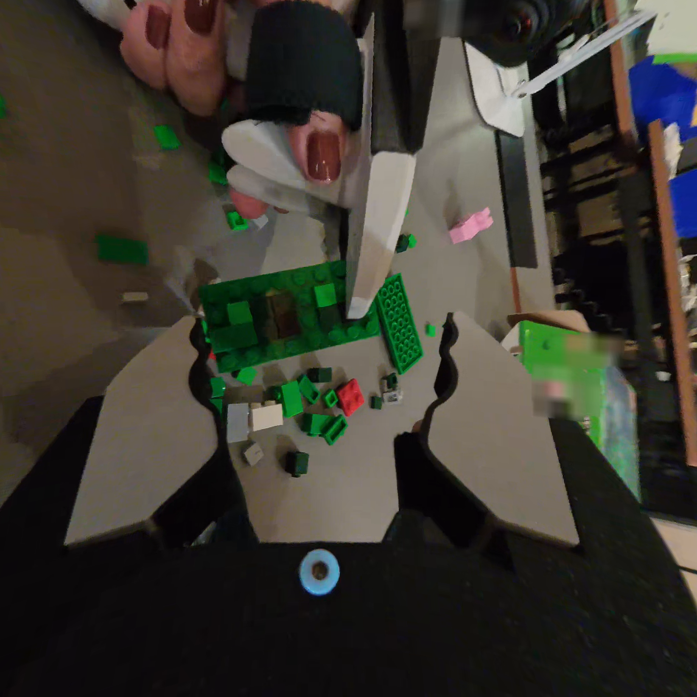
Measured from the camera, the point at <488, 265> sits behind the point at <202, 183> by 22.9 cm.
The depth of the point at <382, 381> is 23.1 cm.
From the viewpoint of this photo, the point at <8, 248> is 9.8 cm away.
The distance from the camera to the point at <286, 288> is 12.4 cm.
